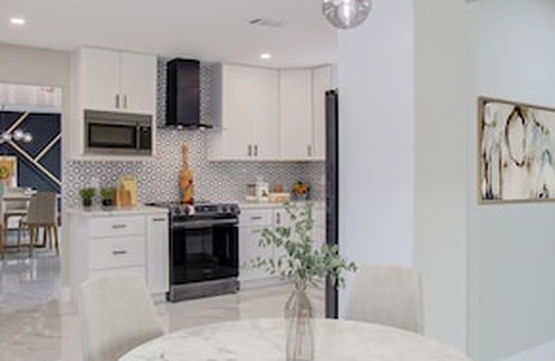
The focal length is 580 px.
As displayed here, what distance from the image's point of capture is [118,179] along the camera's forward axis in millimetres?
6209

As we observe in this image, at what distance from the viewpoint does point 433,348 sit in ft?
5.83

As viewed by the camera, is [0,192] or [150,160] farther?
[0,192]

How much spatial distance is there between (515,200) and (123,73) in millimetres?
3955

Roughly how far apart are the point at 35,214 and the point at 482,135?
25.0ft

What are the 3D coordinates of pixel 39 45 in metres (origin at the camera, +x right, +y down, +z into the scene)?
(-2.32, -1.32, 5.61)

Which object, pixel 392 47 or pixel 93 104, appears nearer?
pixel 392 47

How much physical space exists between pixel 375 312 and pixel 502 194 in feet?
4.75

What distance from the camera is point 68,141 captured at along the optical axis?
5836mm

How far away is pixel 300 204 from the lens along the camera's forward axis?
6818 millimetres

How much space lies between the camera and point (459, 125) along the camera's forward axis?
2.88 m

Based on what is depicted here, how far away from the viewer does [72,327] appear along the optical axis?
185 inches

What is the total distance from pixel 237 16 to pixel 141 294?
9.53ft

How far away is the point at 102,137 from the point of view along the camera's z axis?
5668 mm

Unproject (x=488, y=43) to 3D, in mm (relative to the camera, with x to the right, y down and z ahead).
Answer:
(1236, -807, 3375)

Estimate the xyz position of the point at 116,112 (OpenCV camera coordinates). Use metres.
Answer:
(-1.61, -0.68, 5.76)

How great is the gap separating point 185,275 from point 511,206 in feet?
11.0

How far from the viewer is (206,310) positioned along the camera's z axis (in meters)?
5.35

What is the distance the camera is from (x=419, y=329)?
225cm

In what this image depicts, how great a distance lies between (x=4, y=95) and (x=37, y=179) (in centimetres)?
189

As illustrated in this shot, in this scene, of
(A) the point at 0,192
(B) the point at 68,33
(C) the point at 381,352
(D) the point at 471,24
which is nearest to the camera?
(C) the point at 381,352

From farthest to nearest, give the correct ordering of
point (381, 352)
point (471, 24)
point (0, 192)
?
point (0, 192) > point (471, 24) > point (381, 352)
